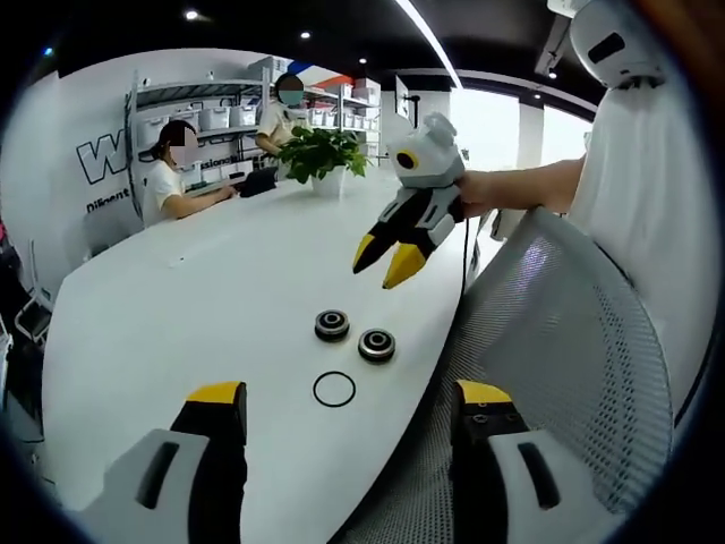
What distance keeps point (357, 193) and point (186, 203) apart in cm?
77.0

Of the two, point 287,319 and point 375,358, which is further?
point 287,319

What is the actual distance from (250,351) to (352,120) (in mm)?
4222

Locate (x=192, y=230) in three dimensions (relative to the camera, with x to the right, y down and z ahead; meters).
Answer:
(-0.569, -0.154, 0.669)

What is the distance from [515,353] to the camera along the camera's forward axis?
0.192 metres

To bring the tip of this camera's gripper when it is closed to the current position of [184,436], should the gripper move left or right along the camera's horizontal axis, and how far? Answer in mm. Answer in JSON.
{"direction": "left", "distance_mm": 62}

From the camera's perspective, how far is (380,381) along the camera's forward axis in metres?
0.240

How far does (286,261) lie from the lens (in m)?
0.466

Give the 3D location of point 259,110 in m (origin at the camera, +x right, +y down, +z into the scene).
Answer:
(-1.123, -1.891, 2.102)

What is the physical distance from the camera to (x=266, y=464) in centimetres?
15.5

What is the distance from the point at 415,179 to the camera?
0.257m

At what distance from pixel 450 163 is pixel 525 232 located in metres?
0.159

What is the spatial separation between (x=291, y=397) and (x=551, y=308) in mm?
275

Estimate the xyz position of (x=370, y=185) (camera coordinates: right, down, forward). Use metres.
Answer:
(0.064, -0.452, 1.142)

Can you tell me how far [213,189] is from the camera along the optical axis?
1.930 m

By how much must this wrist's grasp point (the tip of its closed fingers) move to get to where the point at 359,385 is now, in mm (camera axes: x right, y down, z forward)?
(-2, 58, 120)

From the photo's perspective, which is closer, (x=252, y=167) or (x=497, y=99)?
(x=252, y=167)

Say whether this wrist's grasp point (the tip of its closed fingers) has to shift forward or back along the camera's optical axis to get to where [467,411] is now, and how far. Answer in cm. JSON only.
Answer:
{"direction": "back", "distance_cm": 3.8}

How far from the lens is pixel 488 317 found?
0.278 m

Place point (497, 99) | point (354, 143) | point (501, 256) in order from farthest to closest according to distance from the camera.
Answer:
point (497, 99)
point (354, 143)
point (501, 256)

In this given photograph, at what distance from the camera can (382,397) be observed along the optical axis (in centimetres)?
22.3

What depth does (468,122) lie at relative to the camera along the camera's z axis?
411.0 centimetres

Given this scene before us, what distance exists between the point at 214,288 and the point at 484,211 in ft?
1.495

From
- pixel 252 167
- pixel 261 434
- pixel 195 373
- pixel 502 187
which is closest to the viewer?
pixel 261 434

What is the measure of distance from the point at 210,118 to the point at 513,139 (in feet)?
17.916

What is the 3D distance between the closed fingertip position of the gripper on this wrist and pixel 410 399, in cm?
13.4

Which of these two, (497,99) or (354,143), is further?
(497,99)
